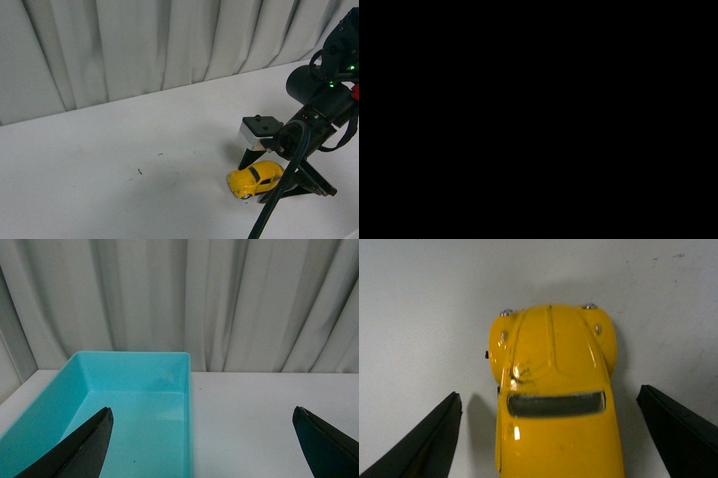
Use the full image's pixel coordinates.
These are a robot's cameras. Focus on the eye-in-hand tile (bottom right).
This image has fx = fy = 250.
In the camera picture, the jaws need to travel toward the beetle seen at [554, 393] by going up.
